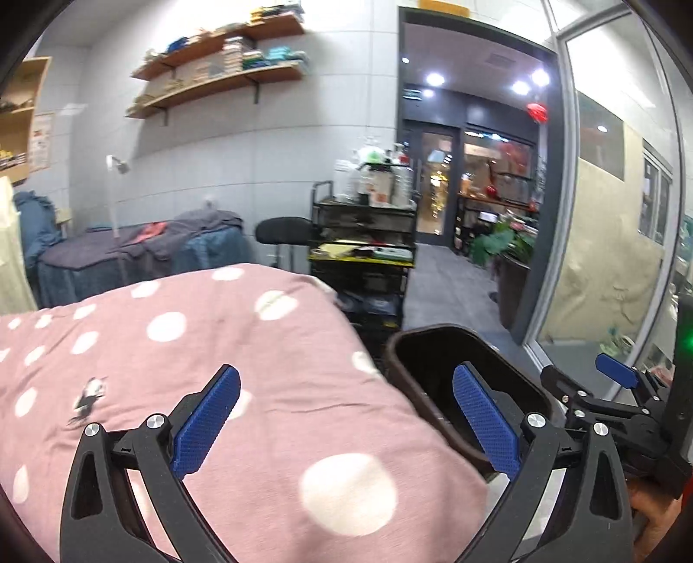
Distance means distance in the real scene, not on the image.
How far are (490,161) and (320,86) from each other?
384.2 centimetres

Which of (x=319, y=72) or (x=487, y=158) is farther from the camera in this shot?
(x=487, y=158)

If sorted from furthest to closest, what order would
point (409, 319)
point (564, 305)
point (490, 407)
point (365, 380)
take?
point (409, 319), point (564, 305), point (365, 380), point (490, 407)

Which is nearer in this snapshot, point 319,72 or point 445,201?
point 319,72

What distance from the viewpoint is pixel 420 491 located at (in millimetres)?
159

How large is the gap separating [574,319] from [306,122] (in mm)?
2087

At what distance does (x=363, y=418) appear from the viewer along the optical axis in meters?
0.223

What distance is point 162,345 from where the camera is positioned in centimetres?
32.5

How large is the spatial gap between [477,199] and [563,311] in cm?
297.1

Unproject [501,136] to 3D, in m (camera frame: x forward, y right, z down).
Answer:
(3.458, 2.656, -2.668)

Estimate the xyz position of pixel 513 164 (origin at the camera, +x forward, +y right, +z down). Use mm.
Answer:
(3605, 2896, -2198)

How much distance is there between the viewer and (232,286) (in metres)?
0.462

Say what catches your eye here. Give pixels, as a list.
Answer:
- small dark scrap (87, 401)

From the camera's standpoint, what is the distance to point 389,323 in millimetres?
906

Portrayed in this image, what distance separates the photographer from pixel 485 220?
131.50 inches

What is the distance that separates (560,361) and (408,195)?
1.393 meters

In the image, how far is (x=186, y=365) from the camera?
31.9 centimetres

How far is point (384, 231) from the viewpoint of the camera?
34.20 inches
